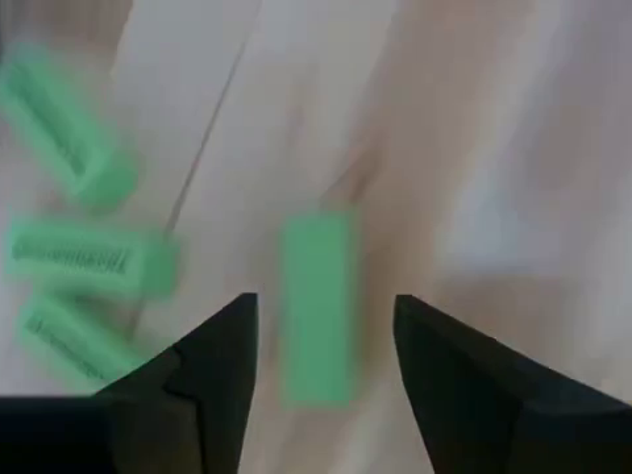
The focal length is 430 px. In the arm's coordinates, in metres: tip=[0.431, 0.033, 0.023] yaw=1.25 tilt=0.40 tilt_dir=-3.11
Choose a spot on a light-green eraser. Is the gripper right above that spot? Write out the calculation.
Light-green eraser: at (38, 98)
Where the gripper would land: (331, 298)
Gap right in the picture ≈ -0.102 m
Gap up in the picture ≈ 0.068 m
Picture right, in the arm's axes = (cos(yaw), sin(yaw)) = (cos(1.25), sin(1.25)) = (0.315, 0.949)
Picture up, in the arm's axes = (-sin(yaw), cos(yaw)) = (-0.949, 0.315)
Move = gap right * picture right + gap up * picture up = -0.102 * (0.315, 0.949) + 0.068 * (-0.949, 0.315) = (-0.097, -0.075) m
Goal = tip + move = (0.431, 0.033) + (-0.097, -0.075) = (0.334, -0.042) m
Length of the move = sqrt((-0.097)^2 + (-0.075)^2) = 0.123 m
Lined up (within 0.02 m)? 0.123 >= 0.02, so no
